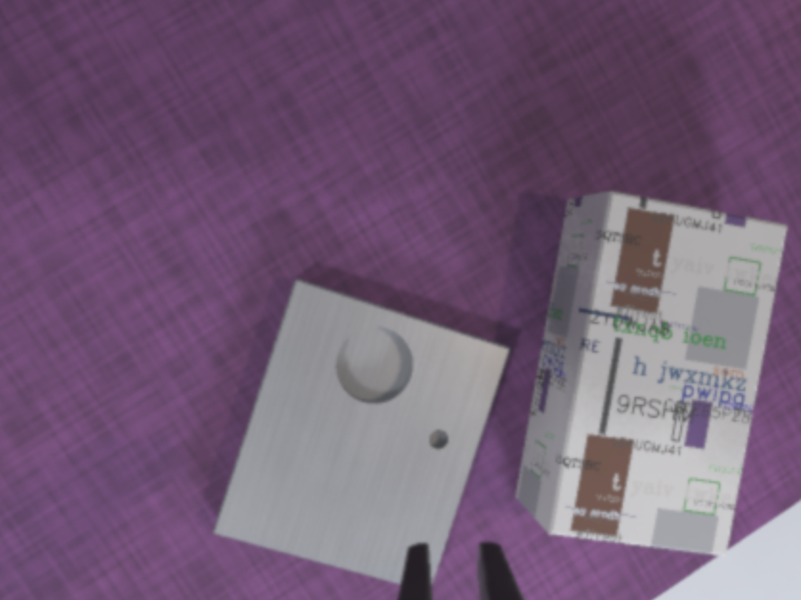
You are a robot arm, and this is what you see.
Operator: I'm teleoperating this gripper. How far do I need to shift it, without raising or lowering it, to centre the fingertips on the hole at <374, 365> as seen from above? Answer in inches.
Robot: 0.8
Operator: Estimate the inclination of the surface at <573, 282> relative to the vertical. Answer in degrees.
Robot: 0
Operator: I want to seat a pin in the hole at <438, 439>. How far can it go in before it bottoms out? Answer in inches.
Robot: 0.2
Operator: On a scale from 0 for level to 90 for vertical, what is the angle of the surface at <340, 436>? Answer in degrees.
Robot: 0
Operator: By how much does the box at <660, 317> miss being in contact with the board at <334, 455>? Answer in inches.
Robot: 0.5
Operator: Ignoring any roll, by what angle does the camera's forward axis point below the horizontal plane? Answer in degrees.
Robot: 82
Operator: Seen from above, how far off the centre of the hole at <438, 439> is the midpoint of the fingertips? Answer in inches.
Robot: 0.6
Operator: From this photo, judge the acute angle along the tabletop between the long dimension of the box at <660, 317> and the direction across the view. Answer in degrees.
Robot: 80
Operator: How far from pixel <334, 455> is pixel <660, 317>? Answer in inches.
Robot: 3.9
